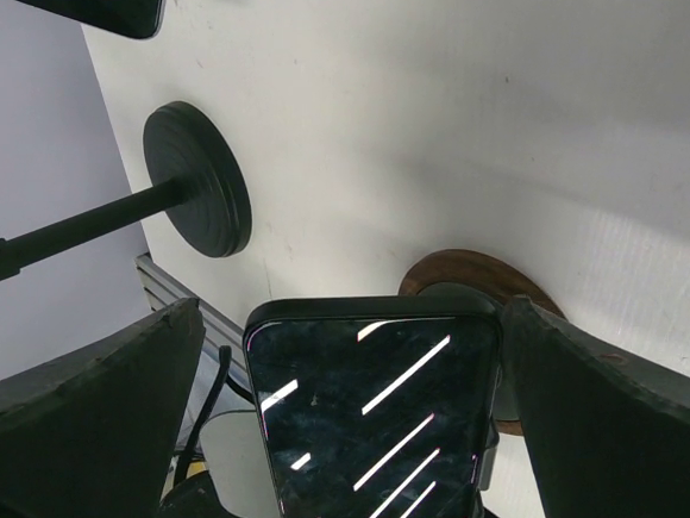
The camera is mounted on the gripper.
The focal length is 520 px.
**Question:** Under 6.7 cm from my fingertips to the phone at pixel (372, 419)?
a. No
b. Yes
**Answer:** b.

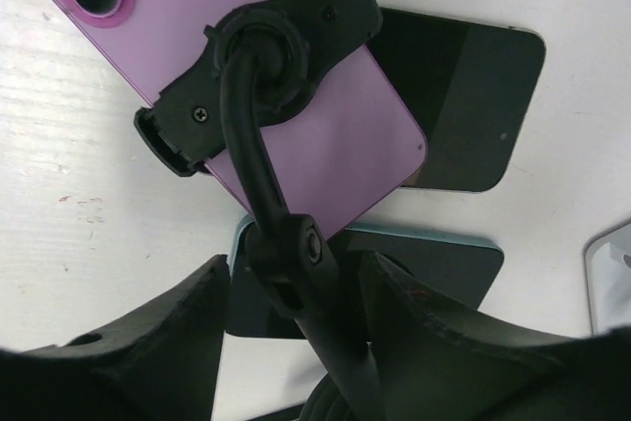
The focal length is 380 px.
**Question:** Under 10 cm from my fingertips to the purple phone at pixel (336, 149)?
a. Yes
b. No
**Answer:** a.

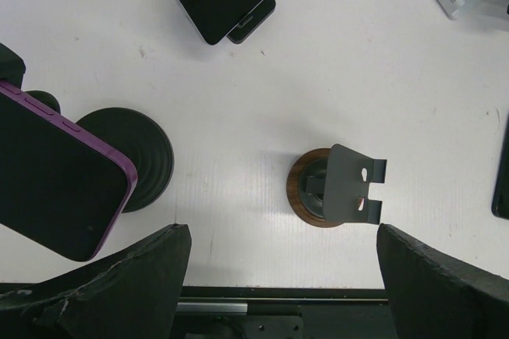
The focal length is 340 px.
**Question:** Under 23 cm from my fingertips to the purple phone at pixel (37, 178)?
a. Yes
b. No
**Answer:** a.

